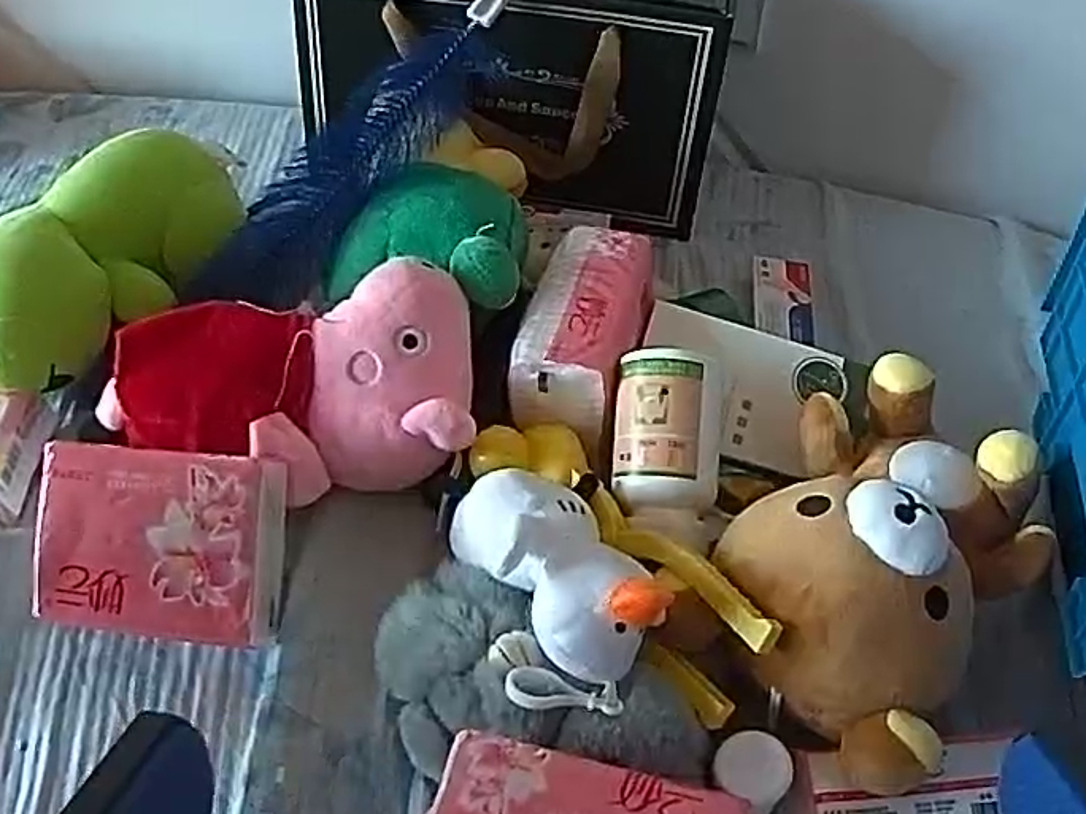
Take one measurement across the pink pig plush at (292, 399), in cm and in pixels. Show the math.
True size ≈ 9.7 cm
Endpoints: (272, 311), (314, 497)
Size in pixels = √((314 − 272)² + (497 − 311)²) = 191 px
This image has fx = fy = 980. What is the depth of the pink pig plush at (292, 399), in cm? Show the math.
Depth = focal length × true size ÷ size in pixels = 980 × 9.7 ÷ 191 = 49.8 cm
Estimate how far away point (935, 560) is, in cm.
39.5
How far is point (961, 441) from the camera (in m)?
0.59
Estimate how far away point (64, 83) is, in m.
0.77
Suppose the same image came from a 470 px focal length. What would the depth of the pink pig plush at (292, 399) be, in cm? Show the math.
Depth = focal length × true size ÷ size in pixels = 470 × 9.7 ÷ 191 = 23.9 cm
